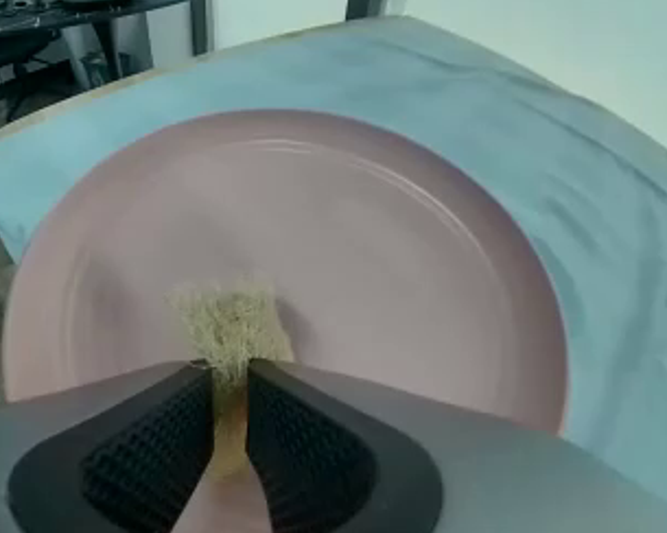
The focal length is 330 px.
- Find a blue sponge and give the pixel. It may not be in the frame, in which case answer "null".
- null
